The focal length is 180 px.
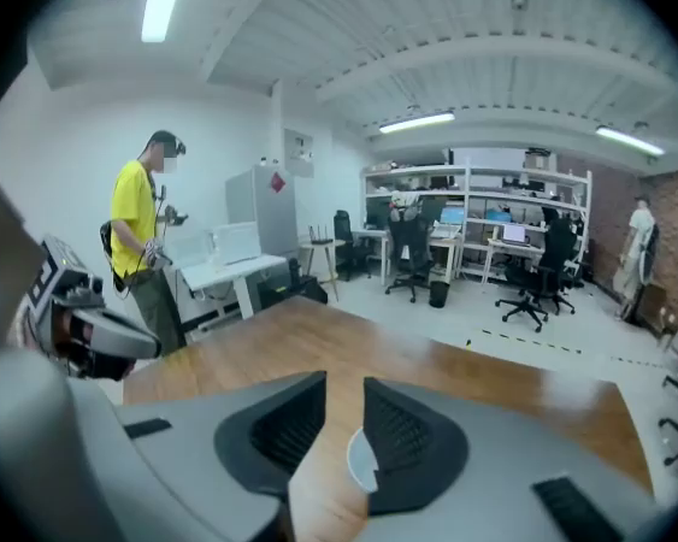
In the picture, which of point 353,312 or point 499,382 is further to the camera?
point 353,312

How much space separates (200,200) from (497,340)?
306.6cm

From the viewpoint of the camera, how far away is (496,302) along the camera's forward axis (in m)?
1.747

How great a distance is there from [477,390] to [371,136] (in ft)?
14.386

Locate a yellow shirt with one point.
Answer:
(130,198)

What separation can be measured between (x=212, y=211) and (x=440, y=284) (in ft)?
8.291

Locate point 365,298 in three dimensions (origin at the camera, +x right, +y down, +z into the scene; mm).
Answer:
(330, 337, 2223)

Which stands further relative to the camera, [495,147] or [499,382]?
[495,147]

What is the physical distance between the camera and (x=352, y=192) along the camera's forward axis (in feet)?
10.439

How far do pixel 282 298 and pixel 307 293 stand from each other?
0.826ft

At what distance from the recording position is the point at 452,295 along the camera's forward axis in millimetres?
2105

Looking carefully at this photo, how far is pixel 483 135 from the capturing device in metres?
2.113

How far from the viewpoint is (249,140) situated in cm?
170.1

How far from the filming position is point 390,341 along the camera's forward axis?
1.318 ft

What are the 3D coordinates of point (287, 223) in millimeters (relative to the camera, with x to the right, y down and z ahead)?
(-530, -489, 1806)

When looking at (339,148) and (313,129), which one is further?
(339,148)

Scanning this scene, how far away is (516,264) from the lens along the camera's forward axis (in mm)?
2336

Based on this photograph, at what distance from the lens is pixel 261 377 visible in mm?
314
